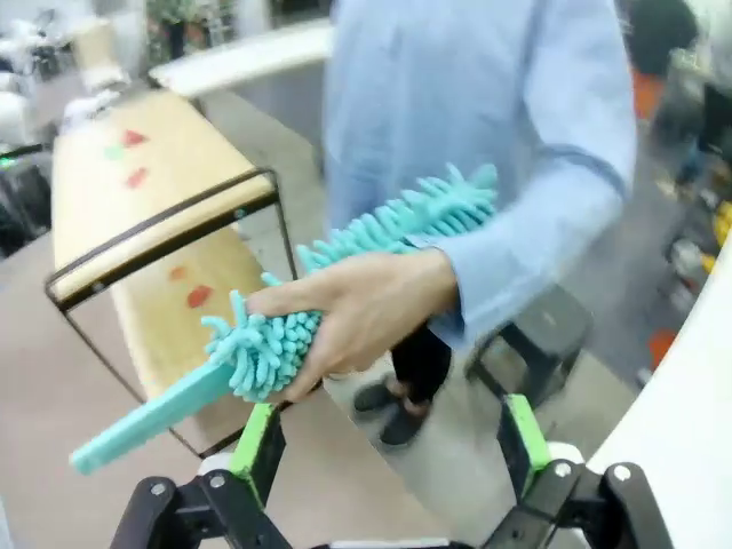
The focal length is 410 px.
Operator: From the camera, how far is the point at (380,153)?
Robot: I'd estimate 60.0 cm.
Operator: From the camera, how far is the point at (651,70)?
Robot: I'd estimate 234.1 cm.
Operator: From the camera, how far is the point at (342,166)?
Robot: I'd estimate 65.8 cm.
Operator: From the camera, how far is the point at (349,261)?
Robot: I'd estimate 26.4 cm.
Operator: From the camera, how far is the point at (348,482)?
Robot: I'd estimate 48.8 cm.
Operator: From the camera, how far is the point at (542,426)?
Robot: I'd estimate 133.0 cm.
